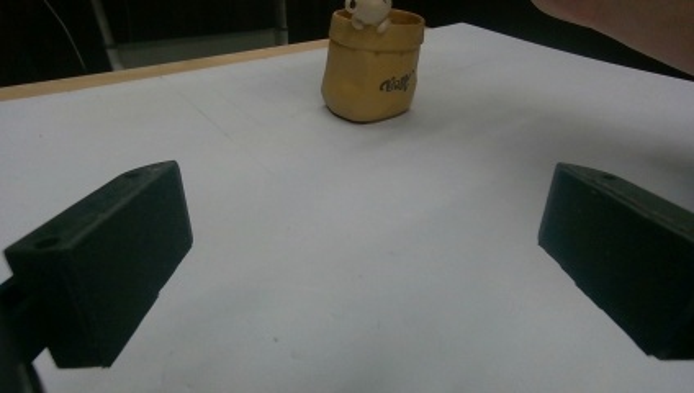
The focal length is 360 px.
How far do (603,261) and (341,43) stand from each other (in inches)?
9.77

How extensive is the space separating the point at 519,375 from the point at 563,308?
0.155ft

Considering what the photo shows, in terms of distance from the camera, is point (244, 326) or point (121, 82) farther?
point (121, 82)

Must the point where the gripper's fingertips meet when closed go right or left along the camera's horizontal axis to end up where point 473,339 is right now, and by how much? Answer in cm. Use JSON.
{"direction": "right", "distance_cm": 4.9}

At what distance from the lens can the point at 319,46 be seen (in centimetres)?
49.0

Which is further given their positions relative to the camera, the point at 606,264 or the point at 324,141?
the point at 324,141

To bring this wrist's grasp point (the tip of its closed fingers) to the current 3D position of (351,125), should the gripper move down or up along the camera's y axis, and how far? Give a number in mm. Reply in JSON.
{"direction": "up", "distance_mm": 56}

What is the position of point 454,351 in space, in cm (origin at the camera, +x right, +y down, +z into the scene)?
(4.4, 6.3, 14.6)

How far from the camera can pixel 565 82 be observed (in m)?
0.423

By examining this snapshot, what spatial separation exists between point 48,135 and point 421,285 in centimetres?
28.4

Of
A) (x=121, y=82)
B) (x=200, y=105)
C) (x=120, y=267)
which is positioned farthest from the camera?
(x=121, y=82)

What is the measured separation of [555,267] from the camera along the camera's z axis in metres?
0.187

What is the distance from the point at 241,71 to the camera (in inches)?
15.32

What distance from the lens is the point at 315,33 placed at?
181.7cm

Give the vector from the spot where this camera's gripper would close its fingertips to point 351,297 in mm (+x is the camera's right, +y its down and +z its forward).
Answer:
(-3, 51, 56)

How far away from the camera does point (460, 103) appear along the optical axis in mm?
354

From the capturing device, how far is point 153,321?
0.484ft

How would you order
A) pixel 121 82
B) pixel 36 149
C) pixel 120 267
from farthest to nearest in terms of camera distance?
1. pixel 121 82
2. pixel 36 149
3. pixel 120 267

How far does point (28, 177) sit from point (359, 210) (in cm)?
20.6

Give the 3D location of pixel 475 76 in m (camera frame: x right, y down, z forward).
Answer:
(0.152, -0.144, 0.421)

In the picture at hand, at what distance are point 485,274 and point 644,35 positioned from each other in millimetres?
197

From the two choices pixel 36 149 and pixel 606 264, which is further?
pixel 36 149

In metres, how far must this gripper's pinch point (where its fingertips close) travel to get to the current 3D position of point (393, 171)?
0.146

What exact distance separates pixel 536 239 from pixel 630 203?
5.71 inches

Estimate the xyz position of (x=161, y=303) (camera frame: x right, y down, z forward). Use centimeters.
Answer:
(-8.2, 4.6, 15.5)

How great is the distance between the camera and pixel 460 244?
0.196 metres

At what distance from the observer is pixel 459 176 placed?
251mm
